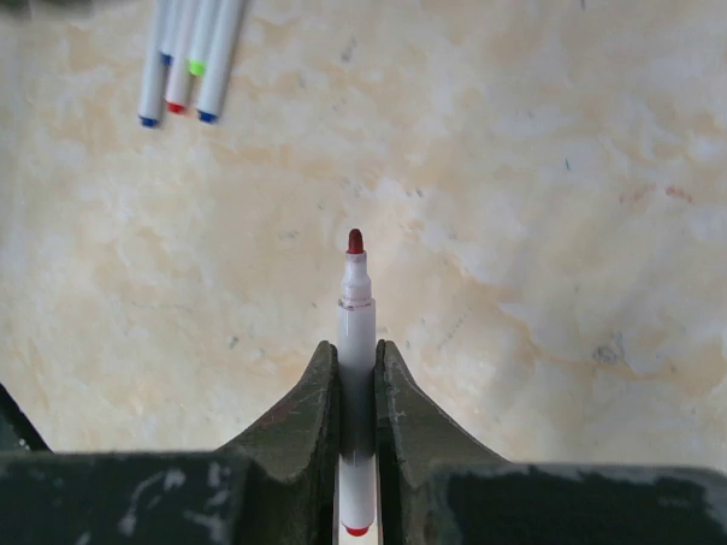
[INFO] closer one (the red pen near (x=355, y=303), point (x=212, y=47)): The red pen near (x=355, y=303).
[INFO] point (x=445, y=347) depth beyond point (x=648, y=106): 0.039 m.
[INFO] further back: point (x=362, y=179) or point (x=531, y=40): Point (x=362, y=179).
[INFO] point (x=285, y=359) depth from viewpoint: 0.242 m.
